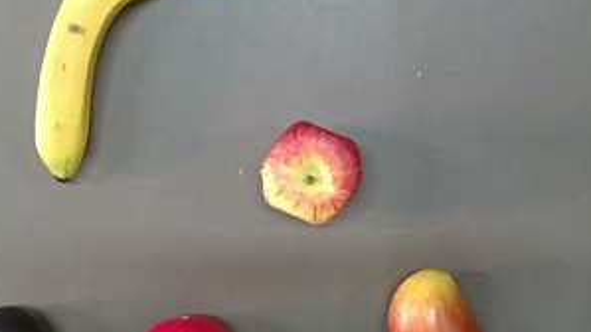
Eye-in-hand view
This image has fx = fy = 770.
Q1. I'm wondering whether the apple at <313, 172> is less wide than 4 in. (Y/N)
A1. Y

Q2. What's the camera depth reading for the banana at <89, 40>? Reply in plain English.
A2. The estimated depth of the banana at <89, 40> from the camera is 19.9 in.

